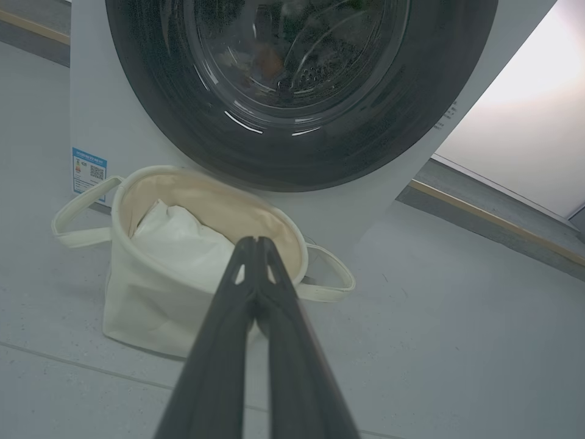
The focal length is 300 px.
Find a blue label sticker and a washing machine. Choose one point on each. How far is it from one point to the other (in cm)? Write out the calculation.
Blue label sticker: pixel (89, 166), depth ≈ 60.0 cm
Washing machine: pixel (301, 96), depth ≈ 50.1 cm
Gap in the image plane ≈ 42.2 cm
Depth gap = 60.0 − 50.1 = 9.9 cm
Total distance = √(gap in the image plane² + depth gap²) = √(42.2² + 9.9²) = 43.3 cm
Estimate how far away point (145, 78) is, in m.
0.431
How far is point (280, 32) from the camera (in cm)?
45.0
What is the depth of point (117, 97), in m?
0.498
